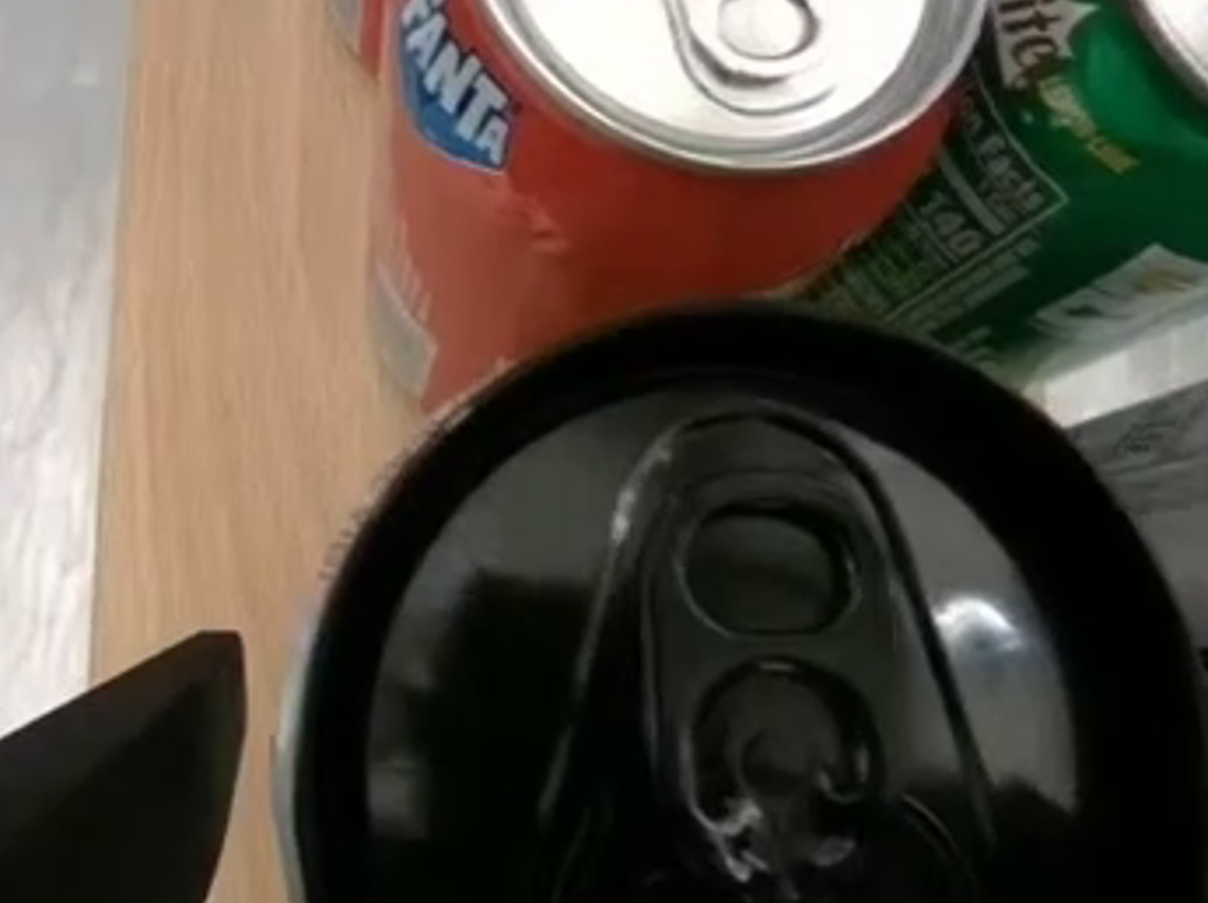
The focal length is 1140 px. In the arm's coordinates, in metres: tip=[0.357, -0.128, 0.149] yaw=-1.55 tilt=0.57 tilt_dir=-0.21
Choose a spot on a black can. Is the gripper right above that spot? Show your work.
Black can: at (761, 712)
Going straight down, the gripper lands at: (591, 678)
Gap right in the picture ≈ 0.004 m
Gap up in the picture ≈ -0.003 m
Picture right, in the arm's axes = (cos(yaw), sin(yaw)) = (cos(-1.55), sin(-1.55)) = (0.021, -1.000)
Picture up, in the arm's axes = (-sin(yaw), cos(yaw)) = (1.000, 0.021)
Move = gap right × picture right + gap up × picture up = 0.004 × (0.021, -1.000) + (-0.003) × (1.000, 0.021) = (-0.003, -0.004) m
Target = tip + move = (0.357, -0.128) + (-0.003, -0.004) = (0.354, -0.132) m
Length of the move = √((-0.003)² + (-0.004)²) = 0.005 m
Lined up (within 0.02 m)? 0.005 < 0.02, so yes
